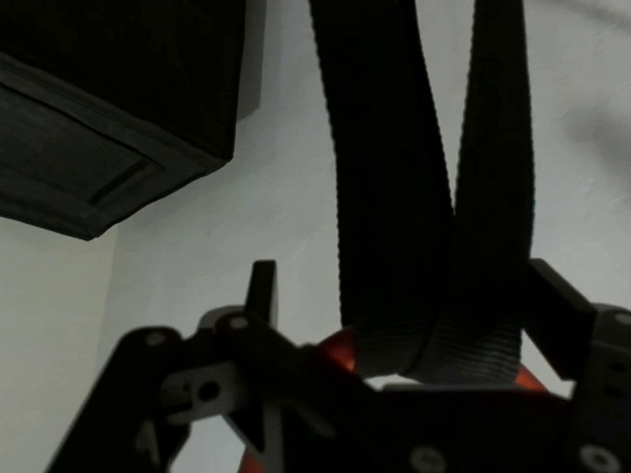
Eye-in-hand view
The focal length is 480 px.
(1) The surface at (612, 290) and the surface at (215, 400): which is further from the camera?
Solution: surface at (612, 290)
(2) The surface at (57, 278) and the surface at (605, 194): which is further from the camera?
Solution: surface at (57, 278)
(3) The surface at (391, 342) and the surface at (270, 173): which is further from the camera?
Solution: surface at (270, 173)
